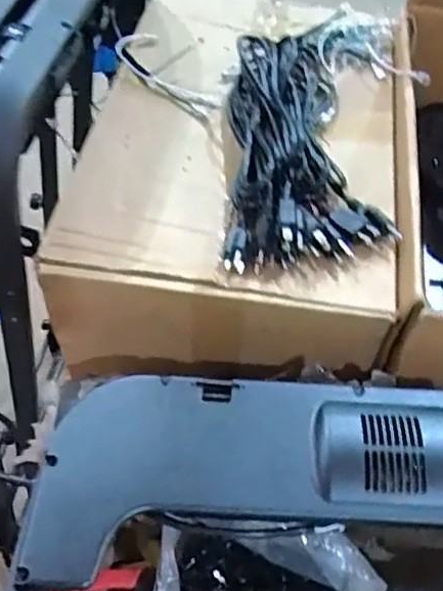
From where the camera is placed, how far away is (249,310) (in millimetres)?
561

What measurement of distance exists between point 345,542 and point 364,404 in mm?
117

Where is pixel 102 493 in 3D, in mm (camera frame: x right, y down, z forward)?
(-87, 147, 454)

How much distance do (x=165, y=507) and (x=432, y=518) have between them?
198 mm

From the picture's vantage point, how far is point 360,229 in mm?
580

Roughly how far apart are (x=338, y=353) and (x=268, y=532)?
20.7 cm

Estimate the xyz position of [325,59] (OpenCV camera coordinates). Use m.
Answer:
(0.131, -0.294, 0.761)

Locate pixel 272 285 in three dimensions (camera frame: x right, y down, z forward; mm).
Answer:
(47, -9, 558)

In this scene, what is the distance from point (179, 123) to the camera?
0.72 meters

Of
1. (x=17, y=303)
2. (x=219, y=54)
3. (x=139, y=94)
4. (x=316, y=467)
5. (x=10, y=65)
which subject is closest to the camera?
(x=316, y=467)

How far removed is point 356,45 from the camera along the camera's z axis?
0.78 m

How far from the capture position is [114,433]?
48.5cm

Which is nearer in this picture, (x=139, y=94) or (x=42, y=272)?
(x=42, y=272)

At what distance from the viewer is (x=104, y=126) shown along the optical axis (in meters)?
0.73

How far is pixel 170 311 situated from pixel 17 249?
0.16 meters

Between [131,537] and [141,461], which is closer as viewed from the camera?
[141,461]

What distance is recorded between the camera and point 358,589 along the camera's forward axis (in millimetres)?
475

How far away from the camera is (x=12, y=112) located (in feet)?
1.83

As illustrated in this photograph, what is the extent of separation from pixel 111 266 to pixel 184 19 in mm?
442

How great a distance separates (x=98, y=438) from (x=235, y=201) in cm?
27.7

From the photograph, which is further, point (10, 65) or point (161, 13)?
point (161, 13)

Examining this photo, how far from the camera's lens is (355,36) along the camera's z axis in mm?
781

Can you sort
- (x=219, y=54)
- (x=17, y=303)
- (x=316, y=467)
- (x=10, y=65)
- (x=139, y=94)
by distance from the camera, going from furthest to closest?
(x=219, y=54) > (x=139, y=94) > (x=17, y=303) > (x=10, y=65) > (x=316, y=467)
